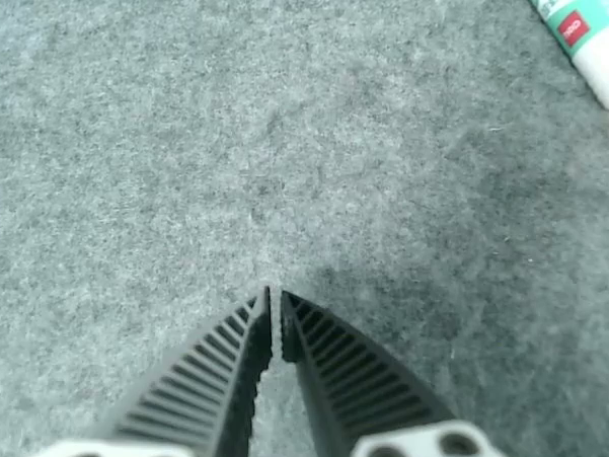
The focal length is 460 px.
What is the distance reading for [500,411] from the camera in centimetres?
13.9

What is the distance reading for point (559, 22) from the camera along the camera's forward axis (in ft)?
0.514

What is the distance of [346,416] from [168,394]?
0.111ft

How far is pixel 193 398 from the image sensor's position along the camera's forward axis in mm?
87

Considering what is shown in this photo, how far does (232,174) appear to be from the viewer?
168 mm

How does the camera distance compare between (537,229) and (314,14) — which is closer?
(537,229)

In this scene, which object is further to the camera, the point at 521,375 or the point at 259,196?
the point at 259,196

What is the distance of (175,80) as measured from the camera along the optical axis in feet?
0.594

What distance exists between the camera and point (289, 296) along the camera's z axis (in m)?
0.128

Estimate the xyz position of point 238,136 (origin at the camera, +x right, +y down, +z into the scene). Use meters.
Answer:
(-0.025, -0.035, 0.171)

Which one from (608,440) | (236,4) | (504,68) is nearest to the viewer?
(608,440)

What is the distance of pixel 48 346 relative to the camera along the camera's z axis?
0.523 feet

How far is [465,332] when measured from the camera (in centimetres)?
14.6

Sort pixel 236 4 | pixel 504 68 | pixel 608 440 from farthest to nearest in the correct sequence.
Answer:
pixel 236 4
pixel 504 68
pixel 608 440

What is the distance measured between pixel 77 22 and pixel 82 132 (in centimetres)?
5.2

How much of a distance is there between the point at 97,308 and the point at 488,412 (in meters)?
0.133

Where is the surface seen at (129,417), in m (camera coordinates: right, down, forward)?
(-0.031, 0.033, 0.082)

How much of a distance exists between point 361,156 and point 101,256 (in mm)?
100

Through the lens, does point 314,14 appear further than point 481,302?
Yes

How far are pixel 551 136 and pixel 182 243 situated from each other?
5.29 inches

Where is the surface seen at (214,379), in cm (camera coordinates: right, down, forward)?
(-1.8, 3.0, 9.2)

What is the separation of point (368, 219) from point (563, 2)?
0.323ft

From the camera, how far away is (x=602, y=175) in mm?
154
